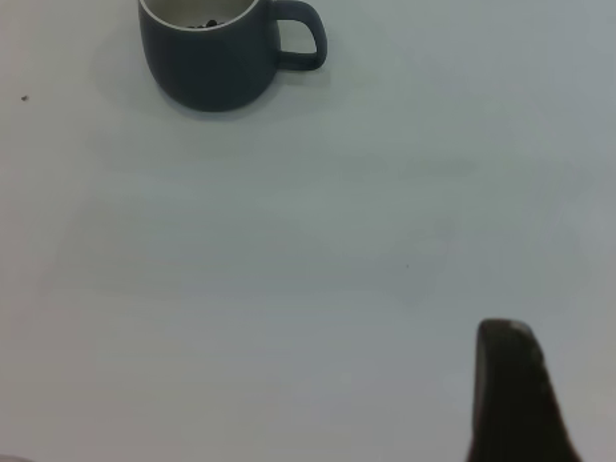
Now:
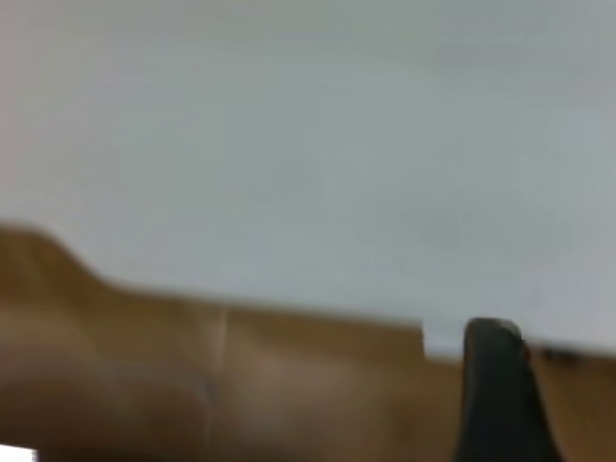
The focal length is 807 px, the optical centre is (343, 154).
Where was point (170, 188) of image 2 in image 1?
[164, 416]
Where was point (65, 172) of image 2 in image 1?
[65, 407]
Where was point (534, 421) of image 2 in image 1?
on the gripper
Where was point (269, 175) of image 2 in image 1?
[258, 396]
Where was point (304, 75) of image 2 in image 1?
[287, 300]
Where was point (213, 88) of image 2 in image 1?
[205, 317]
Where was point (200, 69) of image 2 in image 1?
[193, 301]
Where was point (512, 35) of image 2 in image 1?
[473, 254]
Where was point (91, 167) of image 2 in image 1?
[89, 400]
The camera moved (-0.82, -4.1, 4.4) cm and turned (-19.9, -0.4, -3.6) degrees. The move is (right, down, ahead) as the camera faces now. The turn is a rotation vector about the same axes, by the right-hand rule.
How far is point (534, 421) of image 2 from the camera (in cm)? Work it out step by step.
Same point in image 1: it moves with the camera, so can't triangulate
Depth ≈ 9.6 cm
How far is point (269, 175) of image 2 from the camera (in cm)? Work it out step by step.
Same point in image 1: (258, 396)
Lens distortion: small
With the camera's turn undone = (258, 396) rotated by (19.9, 0.4, 3.6) degrees = (261, 104)
Disparity in y = 104 - 175 = -71 px
Pixels from centre = 104 - 154 = -50 px
Depth = (focal length · move down - pixels from centre · move ahead) / disparity = (807 · (-4.1) - (-50) · 4.4) / (-71) = (-3308.7 - (-220)) / (-71) = -3088.7 / (-71) = 43.5 cm
